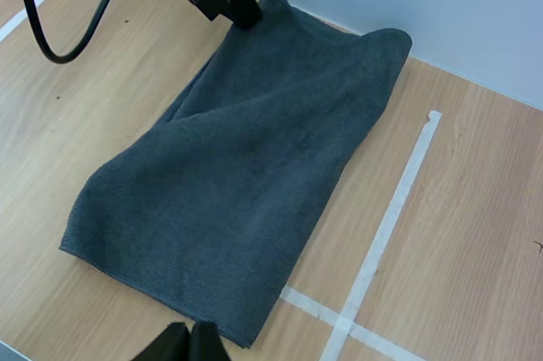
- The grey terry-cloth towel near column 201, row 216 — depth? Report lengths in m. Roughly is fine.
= 0.34
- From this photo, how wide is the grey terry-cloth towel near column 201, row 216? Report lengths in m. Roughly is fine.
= 0.18
